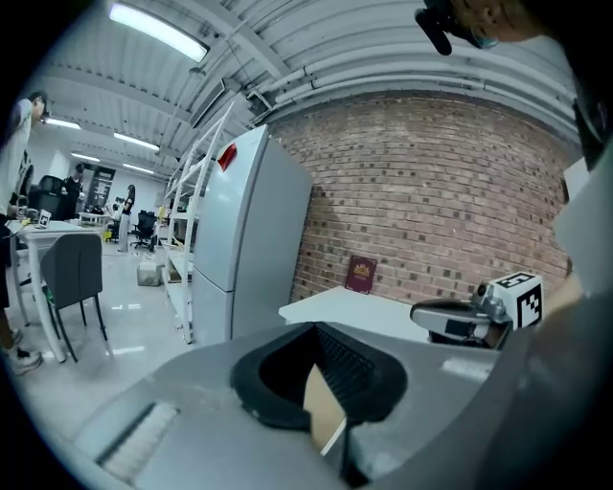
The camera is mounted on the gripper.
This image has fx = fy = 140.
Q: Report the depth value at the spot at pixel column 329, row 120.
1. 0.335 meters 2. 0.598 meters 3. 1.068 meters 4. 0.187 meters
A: 3. 1.068 meters
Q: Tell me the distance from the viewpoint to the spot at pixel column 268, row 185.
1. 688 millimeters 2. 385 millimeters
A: 1. 688 millimeters
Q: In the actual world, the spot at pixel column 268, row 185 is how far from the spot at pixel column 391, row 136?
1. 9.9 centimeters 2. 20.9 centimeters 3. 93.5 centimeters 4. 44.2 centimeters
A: 3. 93.5 centimeters
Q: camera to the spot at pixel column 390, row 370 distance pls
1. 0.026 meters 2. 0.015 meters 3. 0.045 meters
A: 3. 0.045 meters
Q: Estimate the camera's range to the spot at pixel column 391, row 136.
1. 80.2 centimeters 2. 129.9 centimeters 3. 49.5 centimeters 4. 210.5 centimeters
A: 1. 80.2 centimeters
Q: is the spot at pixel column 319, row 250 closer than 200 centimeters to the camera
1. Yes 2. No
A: 1. Yes
